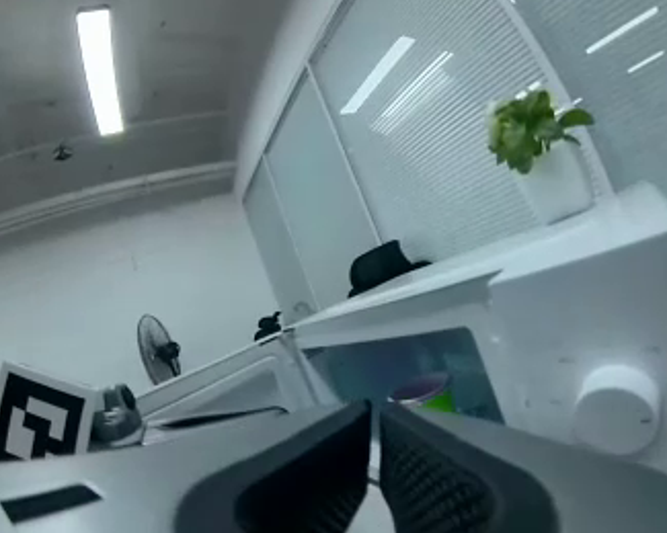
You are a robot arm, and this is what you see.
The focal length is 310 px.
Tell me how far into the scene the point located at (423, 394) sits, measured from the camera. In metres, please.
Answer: It's 0.30 m away.
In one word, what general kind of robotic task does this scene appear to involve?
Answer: Manipulation
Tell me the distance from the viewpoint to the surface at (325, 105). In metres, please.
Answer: 1.68 m from the camera.
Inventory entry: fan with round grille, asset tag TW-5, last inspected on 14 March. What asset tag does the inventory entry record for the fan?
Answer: TW-5
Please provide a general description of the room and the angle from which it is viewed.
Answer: The photograph shows an indoor space with pale walls and large panels that reflect the lighting. A bright strip light is mounted on the ceiling. The view is tilted and looks upward from a low position.
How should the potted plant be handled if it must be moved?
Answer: Grip the pot gently and keep it upright.
